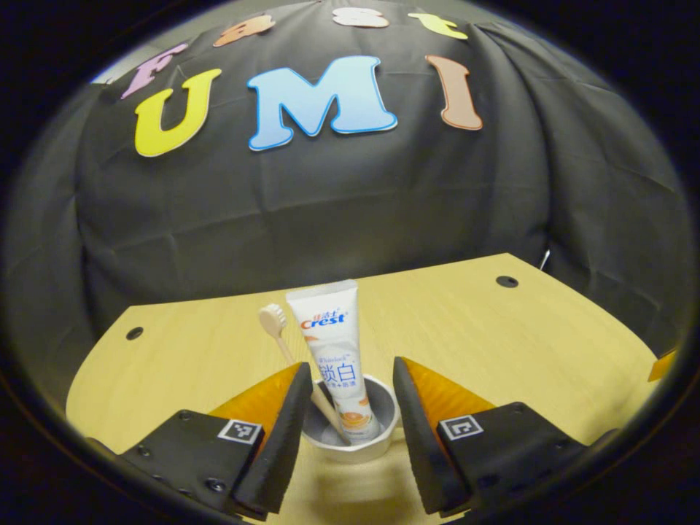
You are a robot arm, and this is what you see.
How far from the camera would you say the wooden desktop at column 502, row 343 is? 28.4 centimeters.
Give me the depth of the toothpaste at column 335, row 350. 11.1 centimeters.
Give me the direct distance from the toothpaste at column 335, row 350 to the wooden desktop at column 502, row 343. 31.3 centimeters.
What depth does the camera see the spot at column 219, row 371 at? 29.3 centimeters.
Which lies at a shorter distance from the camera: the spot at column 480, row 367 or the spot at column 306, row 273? The spot at column 480, row 367.
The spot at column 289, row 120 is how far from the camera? 53.6 centimeters.
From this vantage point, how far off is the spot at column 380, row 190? 61.4 centimeters.
